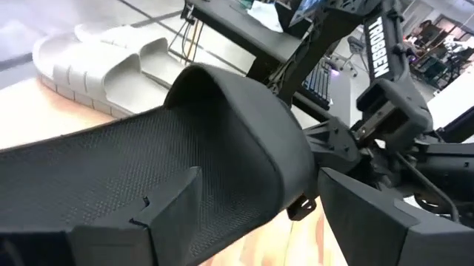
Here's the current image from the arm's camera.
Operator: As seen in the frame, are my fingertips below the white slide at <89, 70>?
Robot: Yes.
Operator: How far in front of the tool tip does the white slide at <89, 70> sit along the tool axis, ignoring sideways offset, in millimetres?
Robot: 220 millimetres ahead.
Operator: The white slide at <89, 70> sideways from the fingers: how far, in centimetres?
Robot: Should be 20.4 centimetres to the left.
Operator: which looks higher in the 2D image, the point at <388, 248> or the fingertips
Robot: The fingertips are higher in the 2D image.
